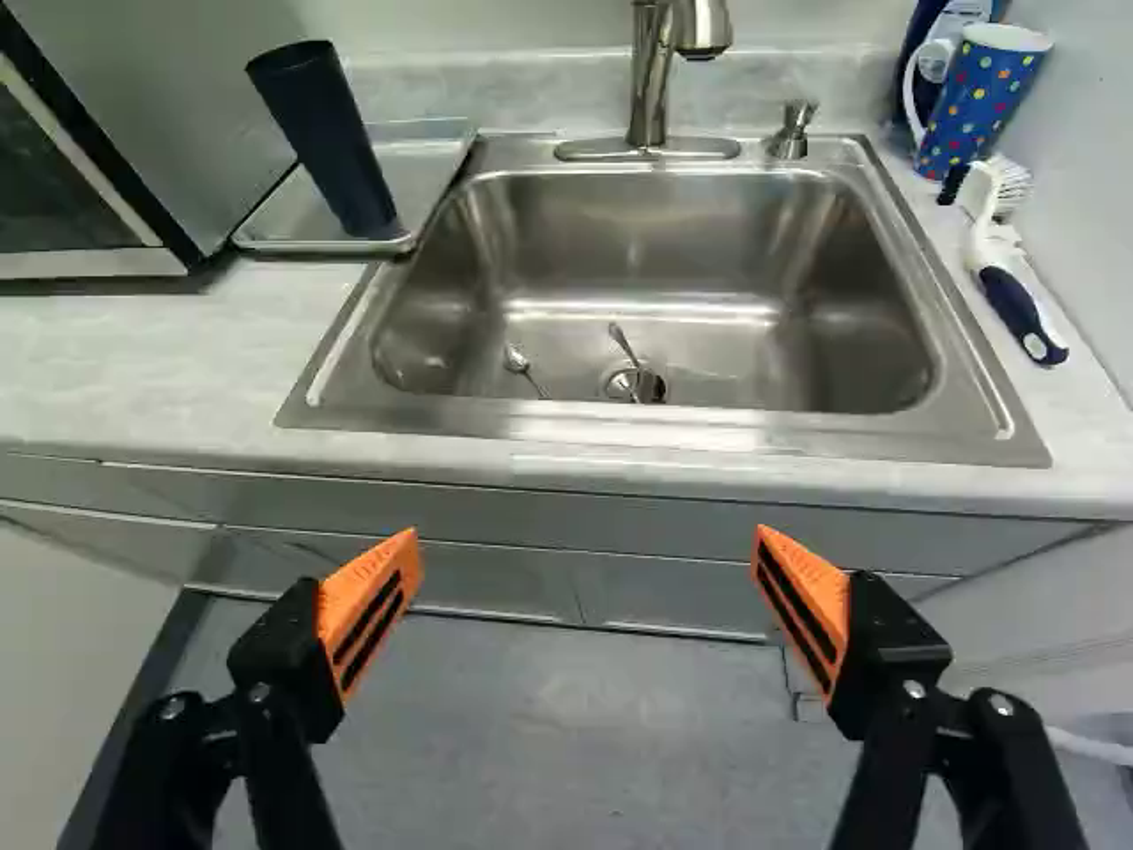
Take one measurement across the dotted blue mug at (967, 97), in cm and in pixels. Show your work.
Actual size ≈ 13.3 cm
Opposite edges: (906, 65), (1008, 118)
Size in pixels = √((1008 - 906)² + (118 - 65)²) = 115 px
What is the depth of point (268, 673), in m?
0.103
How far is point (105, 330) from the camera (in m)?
0.454
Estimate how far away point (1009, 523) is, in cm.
33.5
